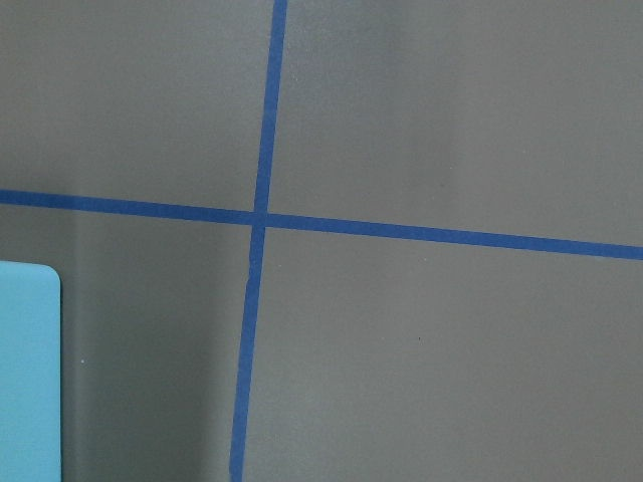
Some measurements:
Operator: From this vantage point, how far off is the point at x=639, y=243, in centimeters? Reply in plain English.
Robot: Depth: 36.7 centimeters.
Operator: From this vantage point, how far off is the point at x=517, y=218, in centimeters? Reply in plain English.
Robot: Depth: 35.9 centimeters.
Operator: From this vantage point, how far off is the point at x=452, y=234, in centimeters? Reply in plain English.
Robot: Depth: 35.5 centimeters.
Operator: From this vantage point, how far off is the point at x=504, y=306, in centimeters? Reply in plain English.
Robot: Depth: 35.7 centimeters.
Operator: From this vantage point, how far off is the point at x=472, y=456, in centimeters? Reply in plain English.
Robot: Depth: 35.3 centimeters.
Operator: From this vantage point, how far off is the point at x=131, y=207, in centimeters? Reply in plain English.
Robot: Depth: 33.6 centimeters.
